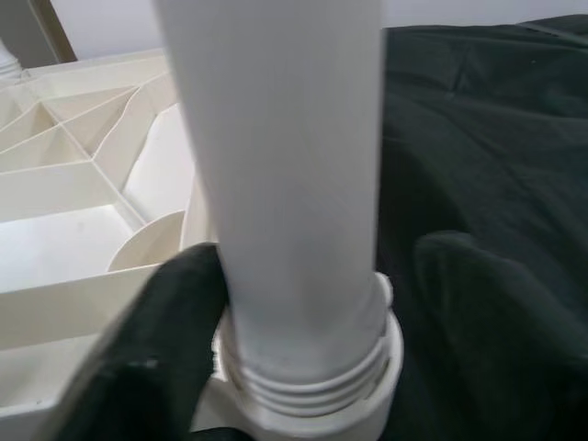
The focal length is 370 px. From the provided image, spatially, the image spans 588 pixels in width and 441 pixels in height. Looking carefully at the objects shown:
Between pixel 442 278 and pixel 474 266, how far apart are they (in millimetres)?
12

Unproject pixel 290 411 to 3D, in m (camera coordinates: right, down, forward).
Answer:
(-0.001, 0.046, 0.086)

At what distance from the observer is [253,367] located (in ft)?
0.294

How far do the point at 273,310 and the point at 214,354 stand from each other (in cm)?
1.5

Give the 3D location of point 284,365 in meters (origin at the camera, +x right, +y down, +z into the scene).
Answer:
(-0.002, 0.034, 0.083)

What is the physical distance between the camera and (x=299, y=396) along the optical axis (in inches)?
3.29

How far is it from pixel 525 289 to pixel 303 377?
0.047 meters

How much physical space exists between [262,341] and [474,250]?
51 mm

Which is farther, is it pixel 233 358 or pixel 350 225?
pixel 233 358

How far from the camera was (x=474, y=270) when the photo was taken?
7.6 centimetres

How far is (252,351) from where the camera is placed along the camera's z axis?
89mm

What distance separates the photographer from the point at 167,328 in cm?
6.3

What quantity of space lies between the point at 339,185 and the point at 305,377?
1.76 inches

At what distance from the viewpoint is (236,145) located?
0.196ft

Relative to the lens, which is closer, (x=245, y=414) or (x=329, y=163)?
(x=329, y=163)

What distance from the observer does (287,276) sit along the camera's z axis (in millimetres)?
76

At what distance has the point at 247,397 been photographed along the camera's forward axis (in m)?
0.092

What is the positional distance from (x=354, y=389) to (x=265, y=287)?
0.102 ft

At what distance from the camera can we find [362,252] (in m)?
0.074

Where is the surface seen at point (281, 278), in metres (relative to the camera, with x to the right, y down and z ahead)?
(-0.003, 0.013, 0.076)
